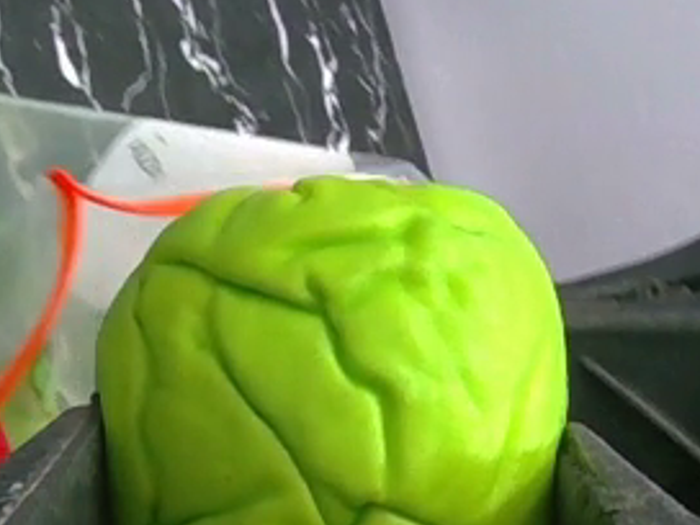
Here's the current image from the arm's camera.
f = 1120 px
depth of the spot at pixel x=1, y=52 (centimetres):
51.8
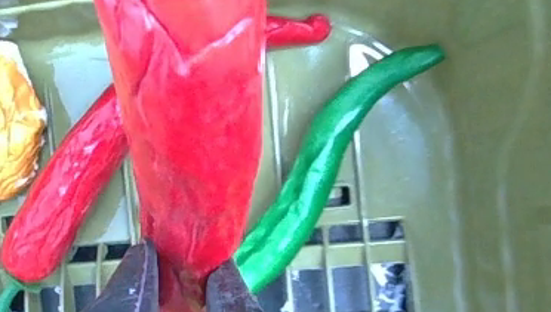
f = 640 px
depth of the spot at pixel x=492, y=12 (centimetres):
18.6
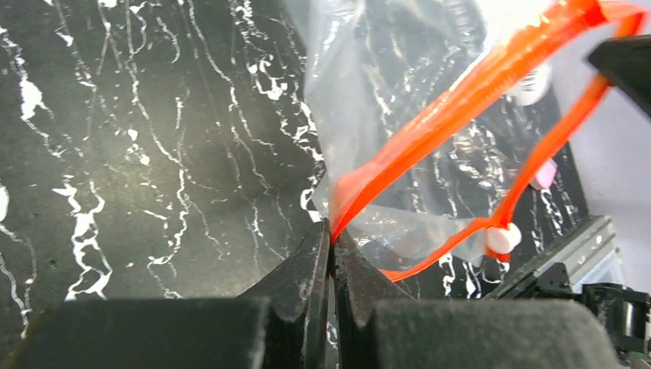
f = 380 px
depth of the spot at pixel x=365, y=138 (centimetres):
42.1
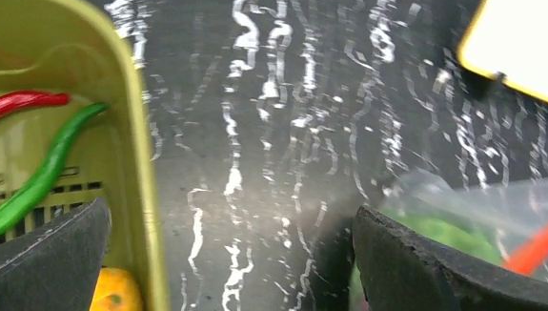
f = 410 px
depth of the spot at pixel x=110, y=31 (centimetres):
24.4
